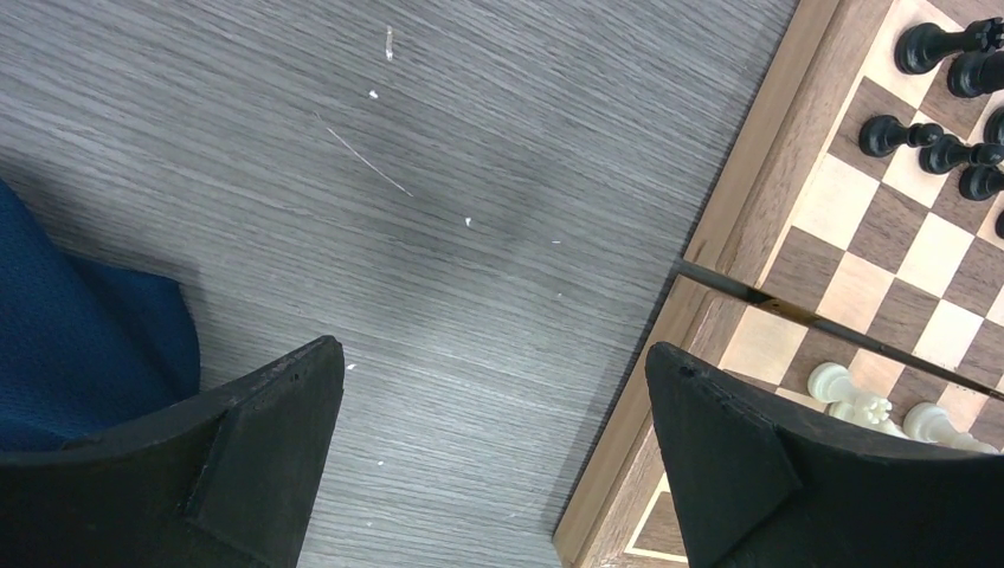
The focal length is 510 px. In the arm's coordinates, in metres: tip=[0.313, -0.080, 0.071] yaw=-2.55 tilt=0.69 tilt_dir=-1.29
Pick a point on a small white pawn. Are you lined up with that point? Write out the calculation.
Small white pawn: at (928, 426)
Going straight down, the gripper lands at: (460, 301)
Offset right in the picture ≈ 0.208 m
Offset up in the picture ≈ -0.061 m
Picture right, in the arm's axes = (cos(yaw), sin(yaw)) = (cos(-2.55), sin(-2.55)) = (-0.830, -0.558)
Picture up, in the arm's axes = (-sin(yaw), cos(yaw)) = (0.558, -0.830)
Move = offset right * picture right + offset up * picture up = 0.208 * (-0.830, -0.558) + (-0.061) * (0.558, -0.830) = (-0.207, -0.065) m
New position = tip + move = (0.313, -0.080) + (-0.207, -0.065) = (0.106, -0.145) m
Length of the move = sqrt((-0.207)^2 + (-0.065)^2) = 0.217 m
Lined up (within 0.02 m)? 0.217 >= 0.02, so no
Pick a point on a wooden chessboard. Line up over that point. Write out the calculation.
Wooden chessboard: at (848, 231)
Going straight down, the gripper lands at: (460, 301)
Offset right in the picture ≈ 0.153 m
Offset up in the picture ≈ 0.027 m
Picture right, in the arm's axes = (cos(yaw), sin(yaw)) = (cos(-2.55), sin(-2.55)) = (-0.830, -0.558)
Picture up, in the arm's axes = (-sin(yaw), cos(yaw)) = (0.558, -0.830)
Move = offset right * picture right + offset up * picture up = 0.153 * (-0.830, -0.558) + 0.027 * (0.558, -0.830) = (-0.112, -0.108) m
New position = tip + move = (0.313, -0.080) + (-0.112, -0.108) = (0.201, -0.188) m
Length of the move = sqrt((-0.112)^2 + (-0.108)^2) = 0.156 m
Lined up already (within 0.02 m)? 0.156 >= 0.02, so no
